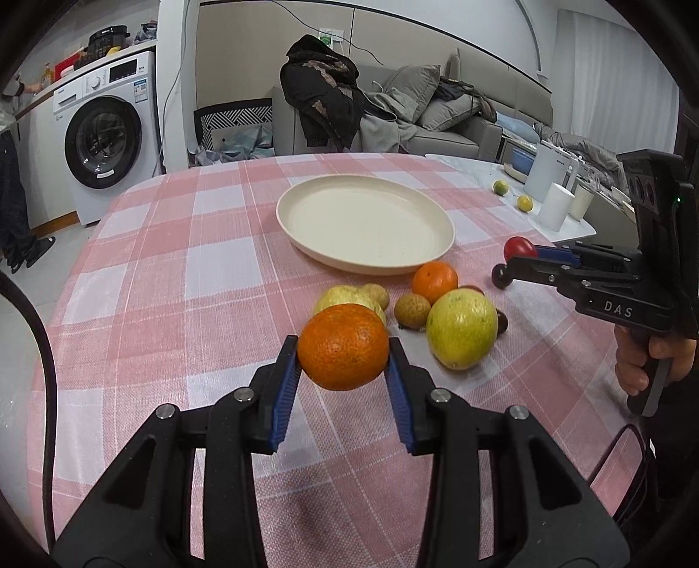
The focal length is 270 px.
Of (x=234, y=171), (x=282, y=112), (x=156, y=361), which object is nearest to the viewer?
(x=156, y=361)

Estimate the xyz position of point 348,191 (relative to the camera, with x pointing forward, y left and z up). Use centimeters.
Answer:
(35.4, -0.9, 11.1)

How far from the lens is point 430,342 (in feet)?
0.55

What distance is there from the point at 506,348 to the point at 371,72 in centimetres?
193.2

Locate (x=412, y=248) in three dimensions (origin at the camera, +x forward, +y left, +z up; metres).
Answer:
(0.279, -0.075, 0.027)

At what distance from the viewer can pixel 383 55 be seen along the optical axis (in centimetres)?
144.2

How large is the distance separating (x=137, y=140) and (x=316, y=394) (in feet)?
4.40

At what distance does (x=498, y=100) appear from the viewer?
6.084ft

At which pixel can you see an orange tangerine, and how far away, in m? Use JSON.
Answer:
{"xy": [343, 346], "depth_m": 0.090}

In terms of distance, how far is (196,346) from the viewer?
169mm

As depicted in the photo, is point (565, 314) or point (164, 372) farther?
point (565, 314)

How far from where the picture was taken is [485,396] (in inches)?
6.25

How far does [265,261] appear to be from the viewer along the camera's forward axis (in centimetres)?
24.5

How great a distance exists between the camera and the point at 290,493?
10.7cm

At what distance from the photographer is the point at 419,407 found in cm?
7.2

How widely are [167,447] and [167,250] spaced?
250mm

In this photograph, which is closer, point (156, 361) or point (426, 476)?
point (426, 476)

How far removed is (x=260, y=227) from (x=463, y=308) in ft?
0.73
